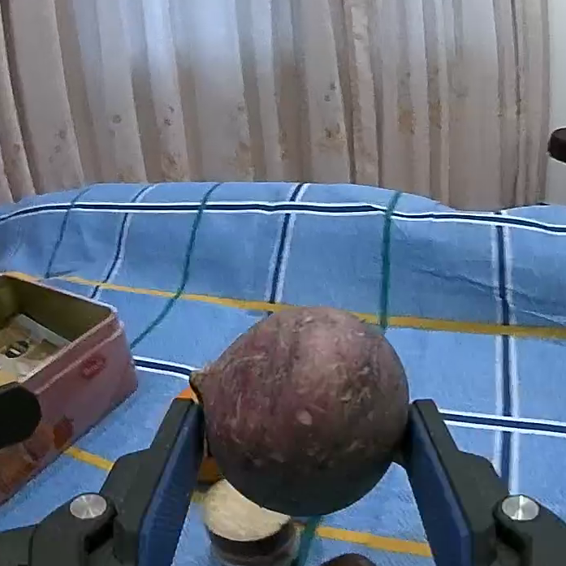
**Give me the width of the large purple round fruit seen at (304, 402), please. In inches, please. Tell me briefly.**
Roughly 1.9 in.

